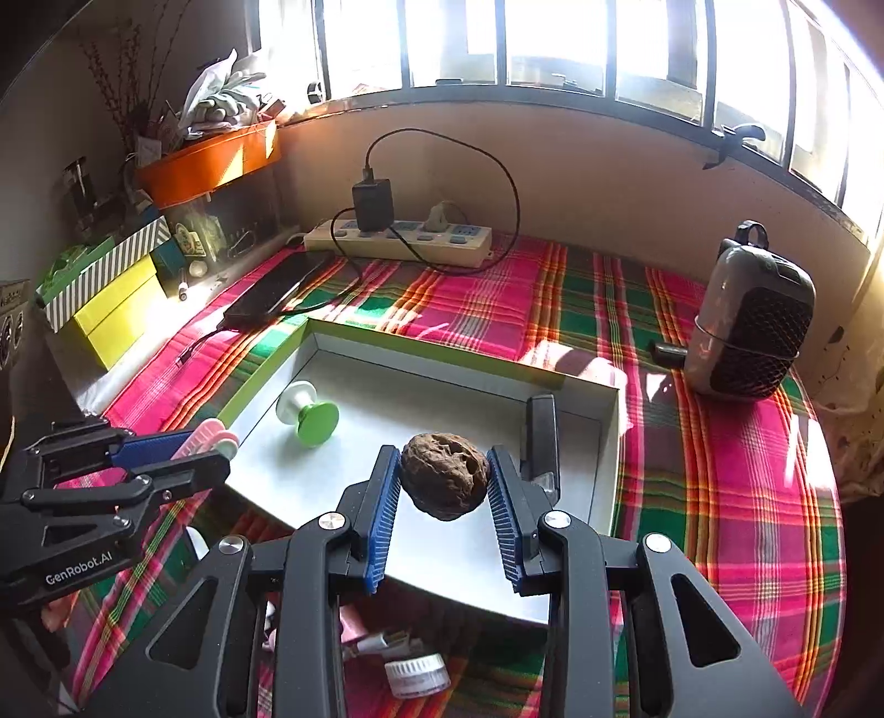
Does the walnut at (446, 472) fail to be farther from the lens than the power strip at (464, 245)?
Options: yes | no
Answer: yes
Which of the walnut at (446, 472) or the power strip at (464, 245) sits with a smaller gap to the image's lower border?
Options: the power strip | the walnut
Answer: the walnut
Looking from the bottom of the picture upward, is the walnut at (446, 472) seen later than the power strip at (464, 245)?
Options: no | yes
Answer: no
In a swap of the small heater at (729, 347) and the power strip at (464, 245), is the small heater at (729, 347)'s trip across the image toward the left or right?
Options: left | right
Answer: left
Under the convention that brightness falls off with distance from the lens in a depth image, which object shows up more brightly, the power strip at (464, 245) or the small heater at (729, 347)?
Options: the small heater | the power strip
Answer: the small heater
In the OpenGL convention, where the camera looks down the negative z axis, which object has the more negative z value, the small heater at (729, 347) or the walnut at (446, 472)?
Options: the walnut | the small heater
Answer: the small heater
